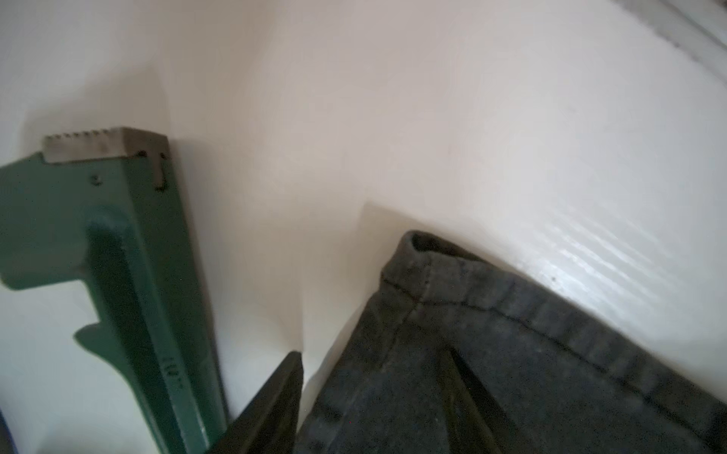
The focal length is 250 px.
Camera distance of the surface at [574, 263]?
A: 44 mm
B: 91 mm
B
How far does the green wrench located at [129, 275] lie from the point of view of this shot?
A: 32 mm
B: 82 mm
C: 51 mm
B
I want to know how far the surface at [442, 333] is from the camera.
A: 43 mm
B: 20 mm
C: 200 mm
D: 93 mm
D
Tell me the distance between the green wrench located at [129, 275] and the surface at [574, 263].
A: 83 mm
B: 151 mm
B
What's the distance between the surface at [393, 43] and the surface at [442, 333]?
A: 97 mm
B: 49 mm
A
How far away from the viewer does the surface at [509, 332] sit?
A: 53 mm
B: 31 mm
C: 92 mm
C
